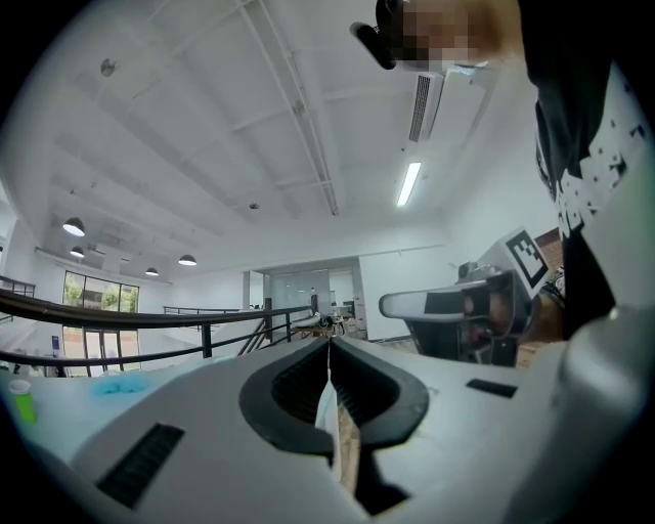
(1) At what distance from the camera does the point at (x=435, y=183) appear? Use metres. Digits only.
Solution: 3.097
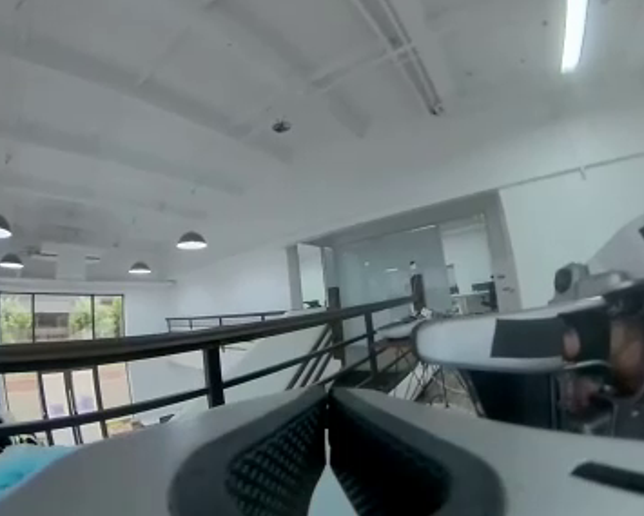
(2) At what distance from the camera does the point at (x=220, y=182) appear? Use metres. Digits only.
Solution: 5.454
